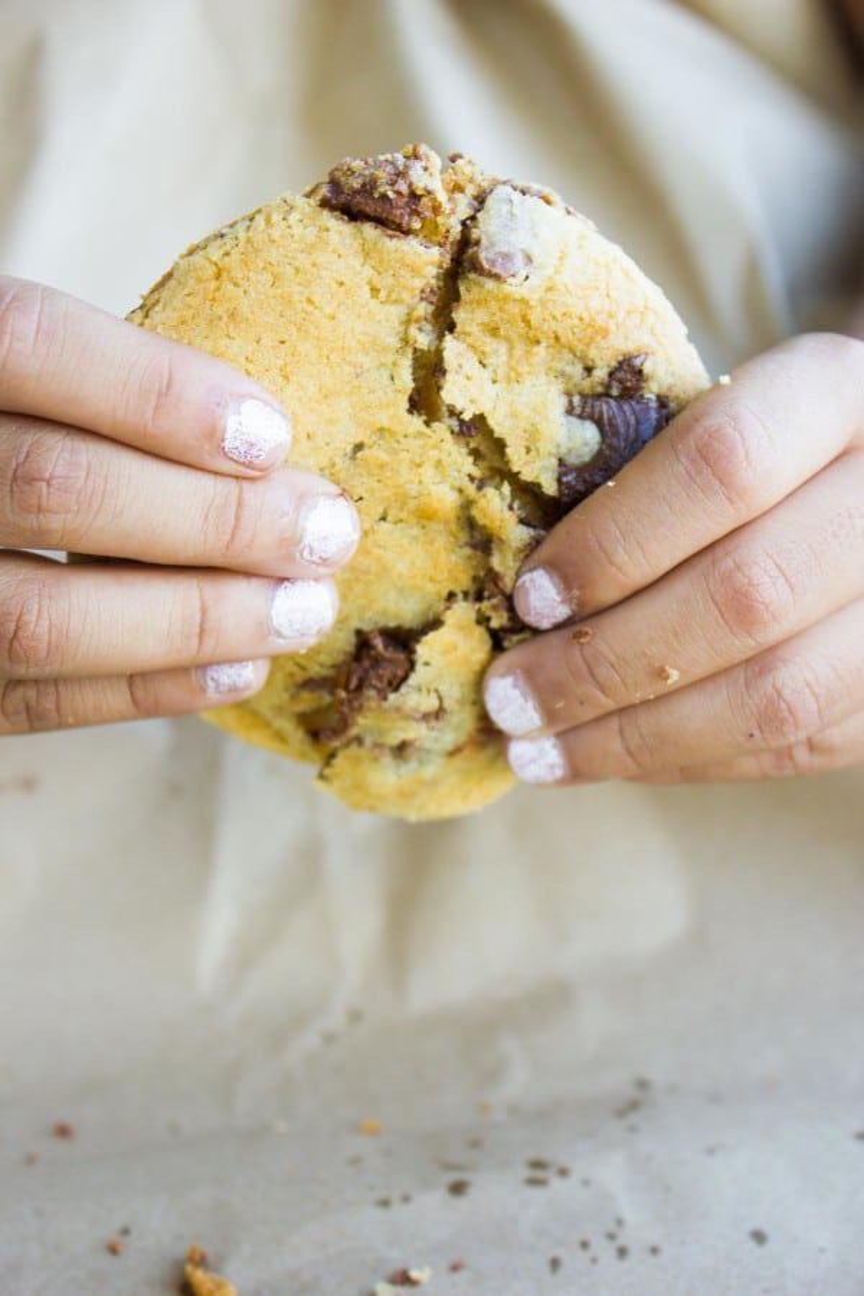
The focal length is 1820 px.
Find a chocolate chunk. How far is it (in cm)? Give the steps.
Location: (363, 680)
Edges: (311, 736), (428, 625)
Size in the image = √((428 - 311)² + (736 - 625)²) = 161 px
Actual size ≈ 2.0 cm
Depth = focal length · actual size / size in the image = 1820 · 2.0 / 161 = 22.6 cm
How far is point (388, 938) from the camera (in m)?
0.29
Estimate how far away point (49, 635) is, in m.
0.21
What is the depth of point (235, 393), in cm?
19.5
